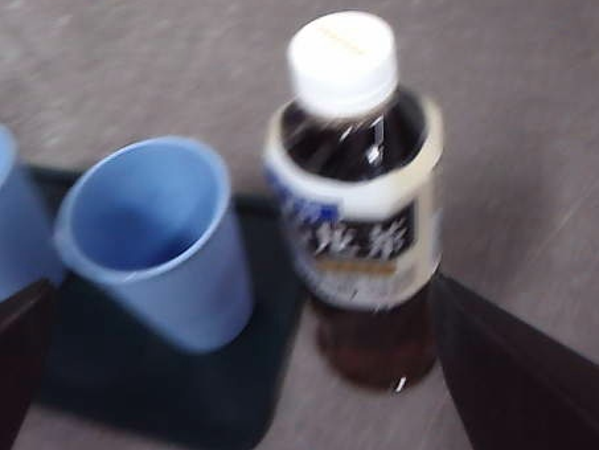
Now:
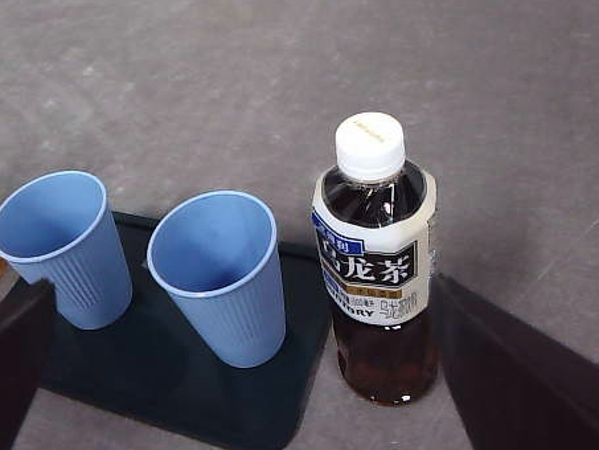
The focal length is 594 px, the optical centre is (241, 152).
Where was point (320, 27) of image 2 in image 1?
out of view
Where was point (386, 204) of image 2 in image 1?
[372, 147]
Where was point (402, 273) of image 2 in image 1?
[397, 241]
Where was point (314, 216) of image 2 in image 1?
[268, 170]
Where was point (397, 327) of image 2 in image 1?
[390, 310]
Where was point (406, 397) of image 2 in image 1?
[403, 380]
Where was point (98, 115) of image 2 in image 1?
[28, 56]
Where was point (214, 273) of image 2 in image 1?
[155, 242]
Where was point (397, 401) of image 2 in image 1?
[392, 385]
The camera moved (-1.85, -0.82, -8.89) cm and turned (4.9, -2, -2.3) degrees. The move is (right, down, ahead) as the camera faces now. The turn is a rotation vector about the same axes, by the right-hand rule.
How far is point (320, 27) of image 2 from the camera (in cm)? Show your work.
In image 1: out of view, so can't triangulate
Depth ≈ 70.8 cm
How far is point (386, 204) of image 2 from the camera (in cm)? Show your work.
In image 1: (372, 147)
Lens distortion: small
Without the rotation = (372, 147) rotated by (-4.9, 2, 2.3) degrees = (393, 204)
Shift in x = 393 - 386 = 7 px, too small to triangulate
Depth ≈ 27.2 cm
